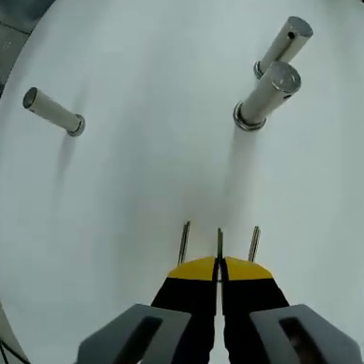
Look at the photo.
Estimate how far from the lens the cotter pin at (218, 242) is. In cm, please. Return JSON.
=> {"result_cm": 14.1}
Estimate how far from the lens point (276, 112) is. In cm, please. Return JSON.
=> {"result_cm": 14.4}
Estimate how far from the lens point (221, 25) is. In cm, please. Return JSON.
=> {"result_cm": 14.7}
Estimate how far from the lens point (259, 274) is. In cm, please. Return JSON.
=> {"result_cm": 8.4}
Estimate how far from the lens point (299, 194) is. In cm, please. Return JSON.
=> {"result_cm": 14.2}
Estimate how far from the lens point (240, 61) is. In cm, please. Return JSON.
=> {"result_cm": 14.6}
